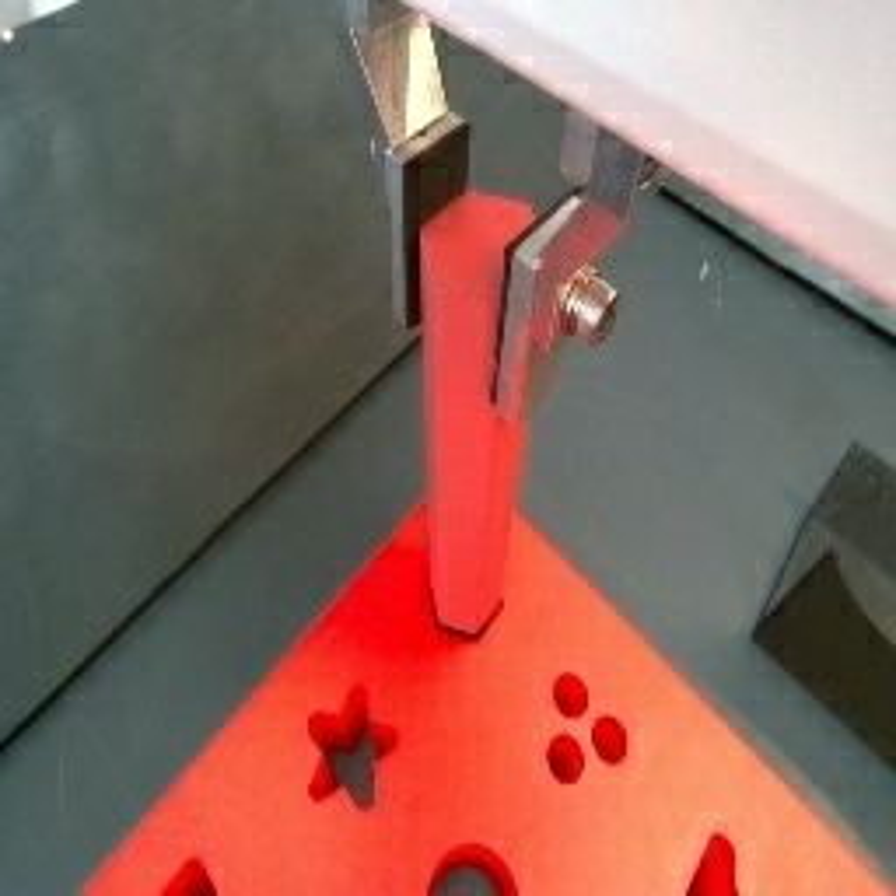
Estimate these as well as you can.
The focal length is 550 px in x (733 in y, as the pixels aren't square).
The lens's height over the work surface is 28 cm.
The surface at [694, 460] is 0 cm above the work surface.
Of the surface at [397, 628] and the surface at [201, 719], the surface at [397, 628] is higher.
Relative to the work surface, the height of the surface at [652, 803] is 5 cm.
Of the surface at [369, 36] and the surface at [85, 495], the surface at [369, 36] is higher.
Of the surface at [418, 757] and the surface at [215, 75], the surface at [215, 75] is higher.
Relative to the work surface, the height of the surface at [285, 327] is 5 cm.
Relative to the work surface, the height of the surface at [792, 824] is 5 cm.
